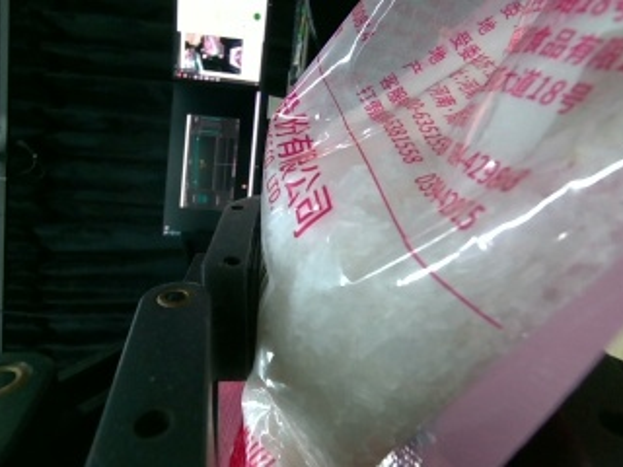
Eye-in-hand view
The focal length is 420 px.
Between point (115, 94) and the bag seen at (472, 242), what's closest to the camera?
The bag seen at (472, 242)

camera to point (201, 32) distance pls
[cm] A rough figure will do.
162cm

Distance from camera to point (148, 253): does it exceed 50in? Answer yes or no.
Yes

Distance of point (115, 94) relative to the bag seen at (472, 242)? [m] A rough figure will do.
2.25m

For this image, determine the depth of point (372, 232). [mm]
78mm

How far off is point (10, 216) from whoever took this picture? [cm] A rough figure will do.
206cm

